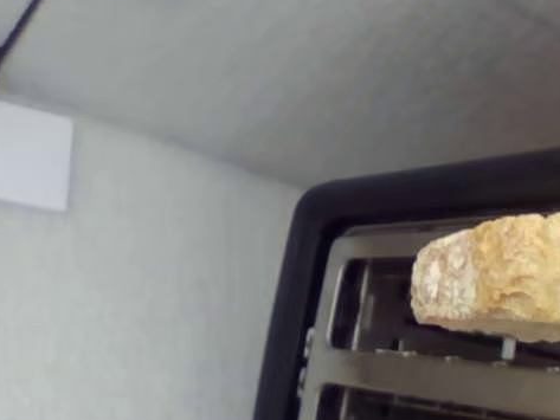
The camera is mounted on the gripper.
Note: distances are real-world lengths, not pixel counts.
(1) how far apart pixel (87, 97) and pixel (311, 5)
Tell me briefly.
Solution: 193 millimetres
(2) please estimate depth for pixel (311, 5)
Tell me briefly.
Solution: Pixel (311, 5) sits about 587 millimetres away.
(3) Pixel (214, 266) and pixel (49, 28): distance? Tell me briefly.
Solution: Straight line: 214 millimetres.
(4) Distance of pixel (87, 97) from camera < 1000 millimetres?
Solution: yes
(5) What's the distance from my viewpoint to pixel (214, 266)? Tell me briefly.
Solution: I'd estimate 699 millimetres.
